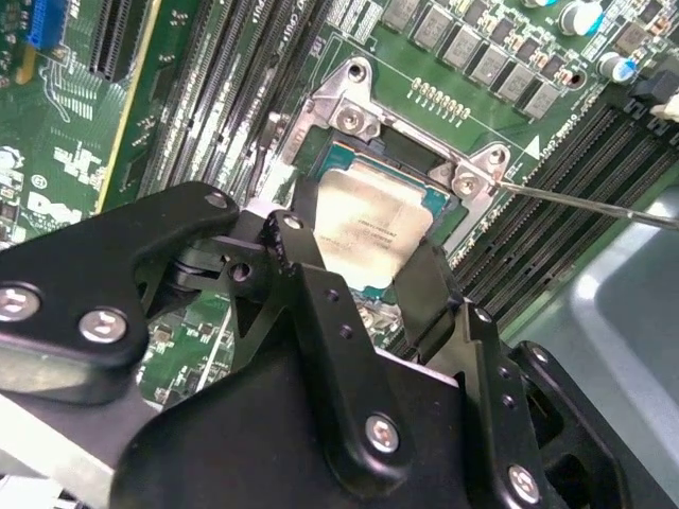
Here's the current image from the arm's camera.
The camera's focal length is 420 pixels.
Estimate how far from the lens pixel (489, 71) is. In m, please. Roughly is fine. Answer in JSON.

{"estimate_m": 0.13}

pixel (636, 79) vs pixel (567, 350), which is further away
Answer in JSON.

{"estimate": "pixel (567, 350)"}

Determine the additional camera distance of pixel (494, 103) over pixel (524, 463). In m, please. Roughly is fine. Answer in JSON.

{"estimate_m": 0.07}

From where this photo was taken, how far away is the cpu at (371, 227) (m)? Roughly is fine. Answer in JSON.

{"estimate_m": 0.15}

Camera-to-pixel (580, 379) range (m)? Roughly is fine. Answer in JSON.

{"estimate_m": 0.16}

